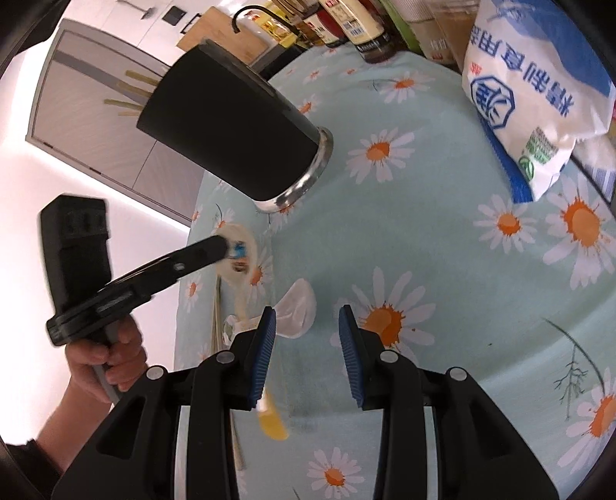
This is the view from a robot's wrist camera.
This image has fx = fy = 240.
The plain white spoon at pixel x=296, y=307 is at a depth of 5.8 in.
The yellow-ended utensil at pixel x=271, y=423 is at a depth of 5.6 in.
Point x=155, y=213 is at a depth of 57.0 in.
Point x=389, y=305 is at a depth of 4.9 in.
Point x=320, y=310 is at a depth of 6.1 in.
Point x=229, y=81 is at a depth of 5.4 in.
